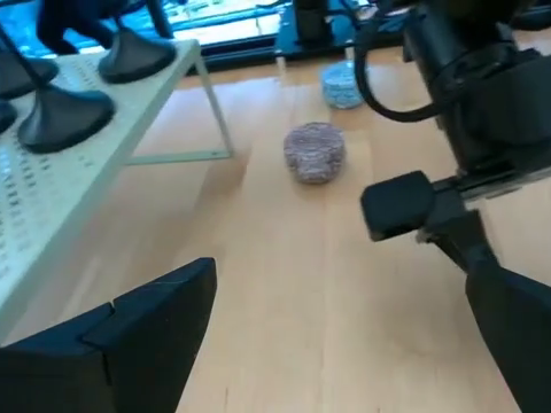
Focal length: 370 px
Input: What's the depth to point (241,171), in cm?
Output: 42.7 centimetres
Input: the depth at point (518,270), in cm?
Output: 26.7 centimetres
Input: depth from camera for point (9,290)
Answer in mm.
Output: 179 millimetres
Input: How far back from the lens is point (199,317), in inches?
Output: 3.8 inches
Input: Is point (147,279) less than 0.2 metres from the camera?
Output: no
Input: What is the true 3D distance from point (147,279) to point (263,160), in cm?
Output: 17.9 centimetres
